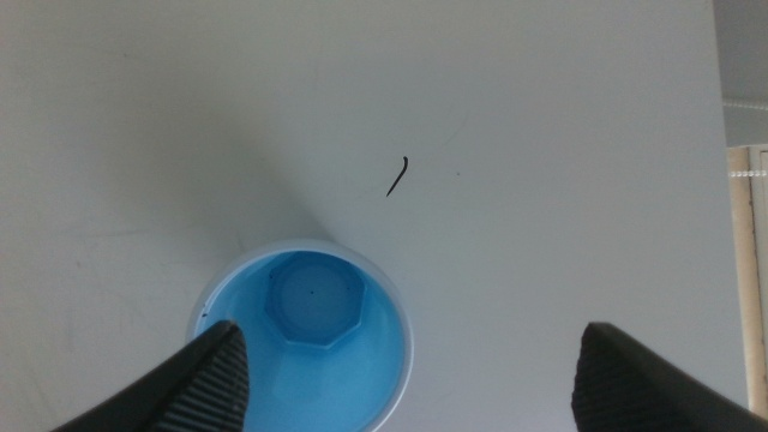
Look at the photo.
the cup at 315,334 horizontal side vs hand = left
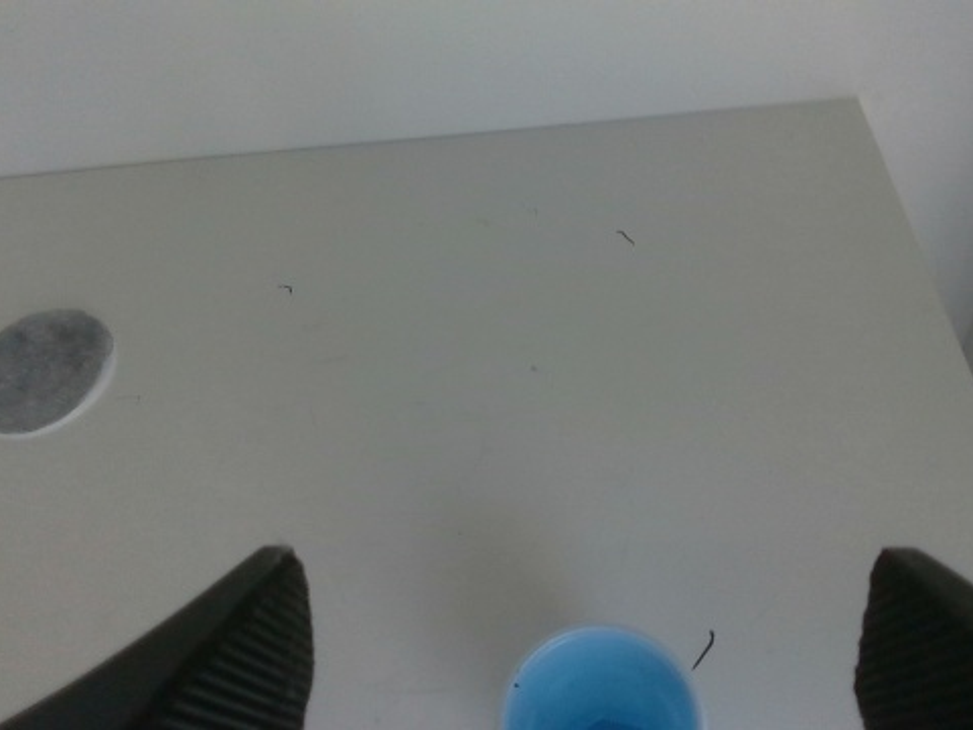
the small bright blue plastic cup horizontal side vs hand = right
